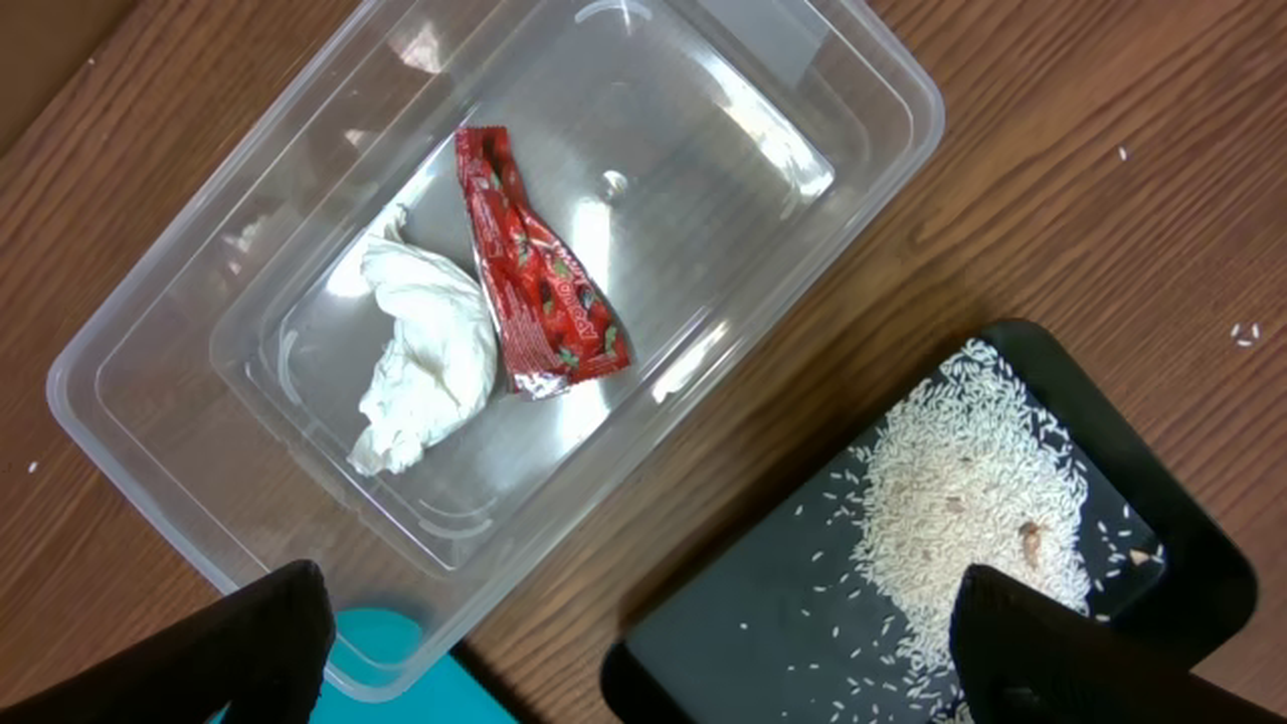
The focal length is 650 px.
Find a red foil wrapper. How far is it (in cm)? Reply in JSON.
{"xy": [556, 322], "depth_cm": 31.4}
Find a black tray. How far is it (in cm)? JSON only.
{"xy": [694, 670], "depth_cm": 35.4}
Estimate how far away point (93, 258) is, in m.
0.35
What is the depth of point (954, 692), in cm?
34.8
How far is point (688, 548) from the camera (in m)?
0.35
